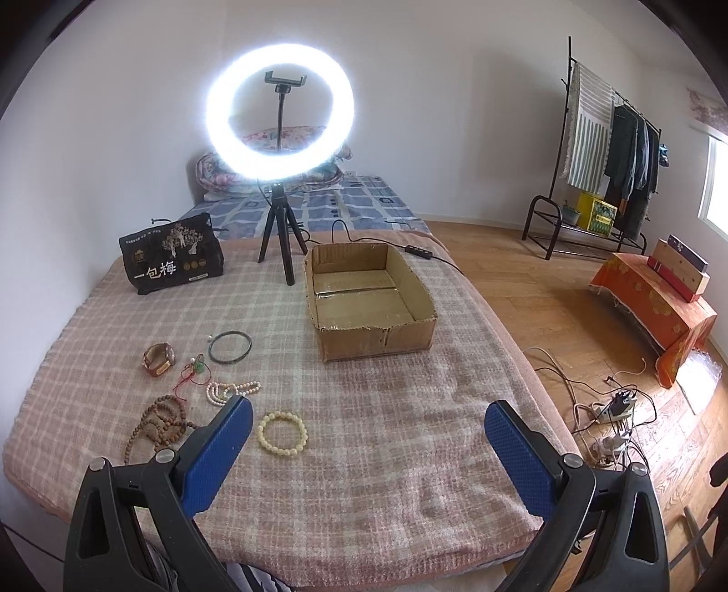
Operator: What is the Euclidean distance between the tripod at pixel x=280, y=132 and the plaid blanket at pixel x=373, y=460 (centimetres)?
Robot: I get 53.6 centimetres.
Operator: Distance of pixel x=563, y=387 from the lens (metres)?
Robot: It's roughly 0.756 metres from the lens.
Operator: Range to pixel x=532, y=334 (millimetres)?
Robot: Close to 969 millimetres.
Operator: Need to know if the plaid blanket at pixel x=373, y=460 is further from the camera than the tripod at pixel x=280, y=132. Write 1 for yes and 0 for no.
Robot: 0
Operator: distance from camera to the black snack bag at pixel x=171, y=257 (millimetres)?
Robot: Estimated at 497 millimetres.
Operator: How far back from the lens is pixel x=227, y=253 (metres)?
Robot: Somewhere near 0.649 metres.
